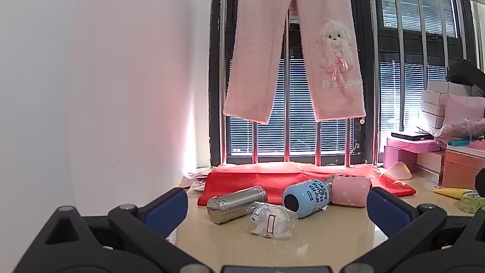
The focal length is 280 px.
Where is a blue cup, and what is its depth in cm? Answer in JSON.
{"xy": [308, 195], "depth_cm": 63.7}
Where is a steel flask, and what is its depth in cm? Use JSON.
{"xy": [235, 203], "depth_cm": 63.8}
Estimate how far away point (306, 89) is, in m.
1.176
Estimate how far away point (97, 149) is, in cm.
42.8
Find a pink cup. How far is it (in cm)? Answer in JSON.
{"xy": [349, 190], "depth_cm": 69.8}
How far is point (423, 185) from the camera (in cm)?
85.8
